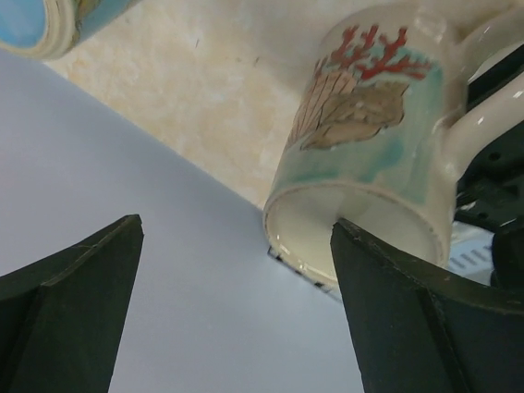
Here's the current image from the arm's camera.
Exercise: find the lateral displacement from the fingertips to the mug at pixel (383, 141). Right 0.056 m.
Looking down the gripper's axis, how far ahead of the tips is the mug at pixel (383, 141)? About 0.018 m.
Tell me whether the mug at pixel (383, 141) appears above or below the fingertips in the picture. Above.
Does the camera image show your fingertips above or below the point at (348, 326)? Above.
